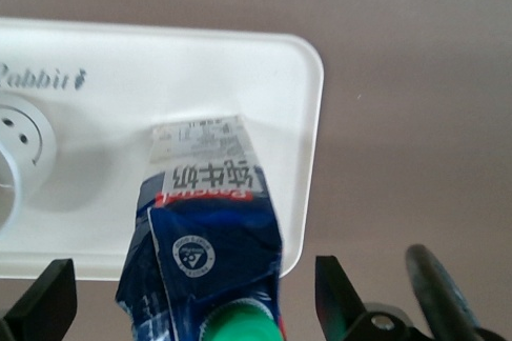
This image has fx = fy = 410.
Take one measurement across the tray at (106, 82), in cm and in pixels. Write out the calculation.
Actual size ~ 22.4 cm
Edge pixels: (110, 279), (125, 25)
Size in pixels = sqrt((125 - 110)**2 + (279 - 25)**2) = 254 px
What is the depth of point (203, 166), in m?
0.227
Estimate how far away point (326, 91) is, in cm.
34.2
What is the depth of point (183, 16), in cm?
31.9
